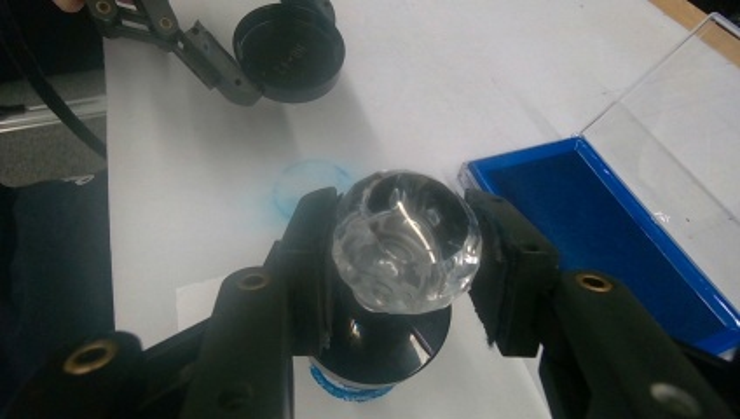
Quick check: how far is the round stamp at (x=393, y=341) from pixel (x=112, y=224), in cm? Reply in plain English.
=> Close to 16.9 cm.
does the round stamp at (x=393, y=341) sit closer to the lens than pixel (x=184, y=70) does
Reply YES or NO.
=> YES
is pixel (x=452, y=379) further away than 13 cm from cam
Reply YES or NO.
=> YES
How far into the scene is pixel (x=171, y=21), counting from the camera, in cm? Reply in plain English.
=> Depth: 16.2 cm.
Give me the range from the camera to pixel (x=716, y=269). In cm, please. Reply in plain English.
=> About 21.4 cm from the camera.
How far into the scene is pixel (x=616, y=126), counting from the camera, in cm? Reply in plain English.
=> The depth is 27.2 cm.
